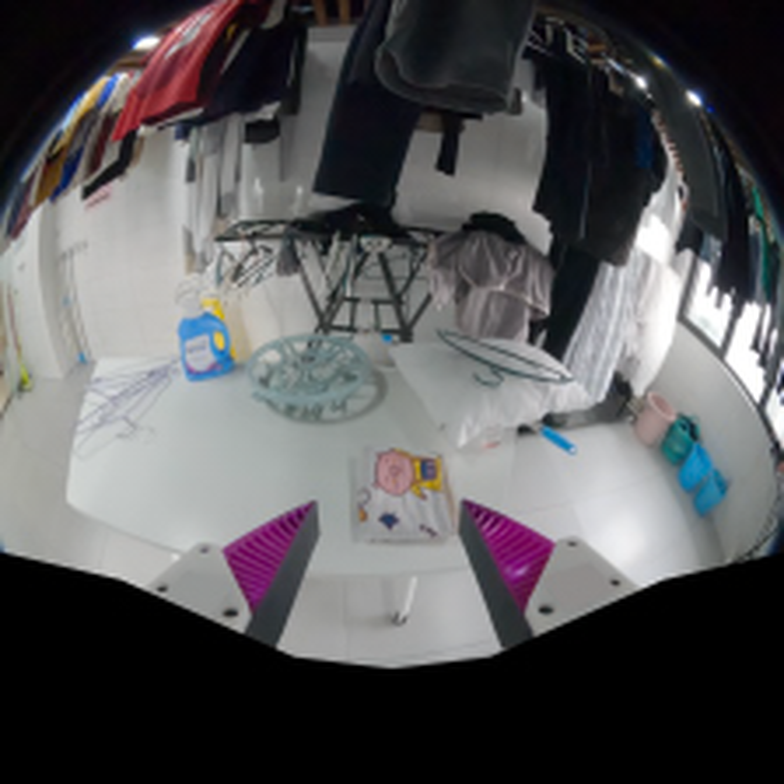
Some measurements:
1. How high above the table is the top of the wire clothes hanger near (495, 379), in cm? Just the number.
15.2
